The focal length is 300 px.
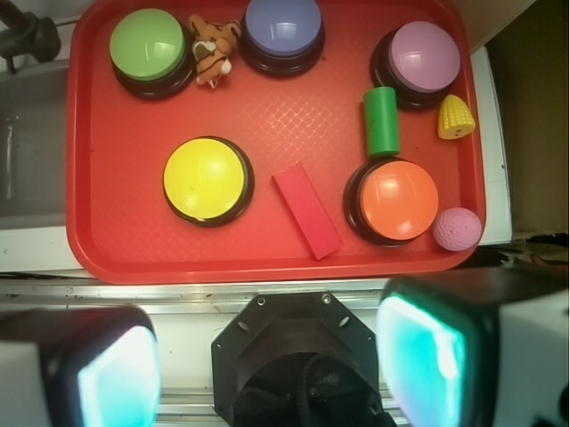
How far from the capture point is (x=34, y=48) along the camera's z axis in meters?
0.285

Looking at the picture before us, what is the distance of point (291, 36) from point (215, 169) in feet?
0.469

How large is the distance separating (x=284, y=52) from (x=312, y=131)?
3.05 inches

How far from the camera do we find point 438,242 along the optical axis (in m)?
0.275

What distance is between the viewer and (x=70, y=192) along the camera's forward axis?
0.279 metres

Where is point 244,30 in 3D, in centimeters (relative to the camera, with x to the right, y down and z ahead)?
(-2.5, -17.7, 27.0)

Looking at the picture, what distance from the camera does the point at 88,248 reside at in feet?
0.923

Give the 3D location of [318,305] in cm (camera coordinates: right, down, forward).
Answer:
(4.4, 8.1, 27.0)

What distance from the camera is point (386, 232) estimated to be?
0.846ft

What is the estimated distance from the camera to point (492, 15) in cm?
24.4

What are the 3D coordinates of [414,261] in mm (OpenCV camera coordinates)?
(138, 42, 278)

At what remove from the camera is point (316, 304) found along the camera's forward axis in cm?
27.0

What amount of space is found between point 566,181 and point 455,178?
10.3 centimetres

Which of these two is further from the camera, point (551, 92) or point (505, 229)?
point (505, 229)

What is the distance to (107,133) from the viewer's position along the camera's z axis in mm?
290

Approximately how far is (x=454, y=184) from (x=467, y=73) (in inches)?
4.52

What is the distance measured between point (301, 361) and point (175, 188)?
0.569 feet

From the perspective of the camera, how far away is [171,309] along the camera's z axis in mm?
282

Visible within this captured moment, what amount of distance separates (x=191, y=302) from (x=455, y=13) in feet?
1.334
